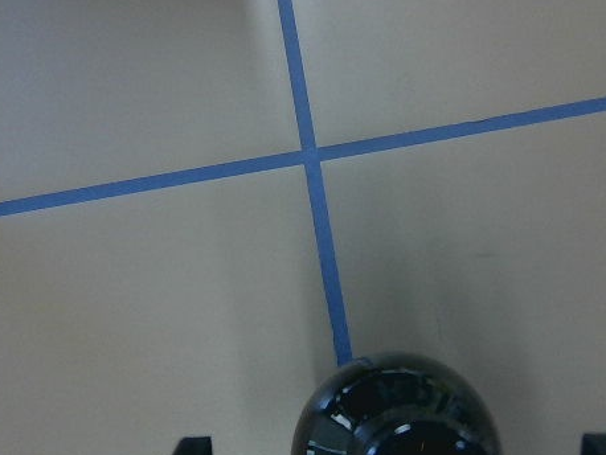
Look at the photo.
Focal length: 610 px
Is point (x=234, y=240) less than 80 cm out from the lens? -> Yes.
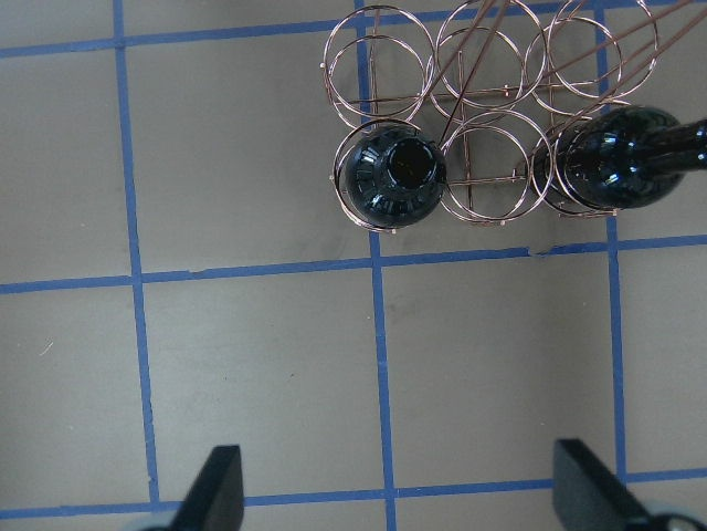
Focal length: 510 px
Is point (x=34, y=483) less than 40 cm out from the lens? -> No.
